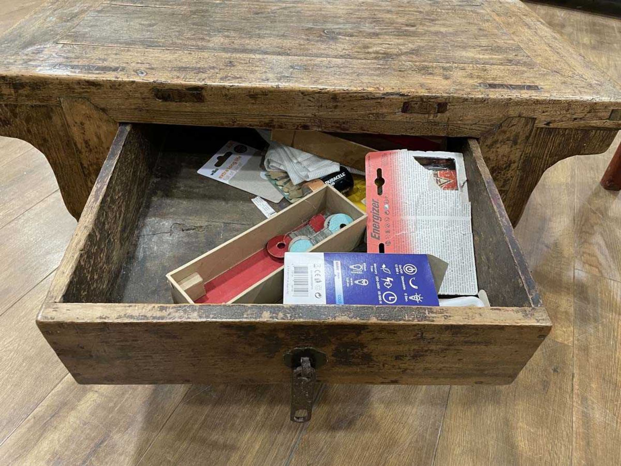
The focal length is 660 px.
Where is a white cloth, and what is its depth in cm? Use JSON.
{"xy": [296, 161], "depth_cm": 69.9}
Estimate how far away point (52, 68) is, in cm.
60.4
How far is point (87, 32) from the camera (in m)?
0.667
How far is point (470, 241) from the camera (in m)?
0.617
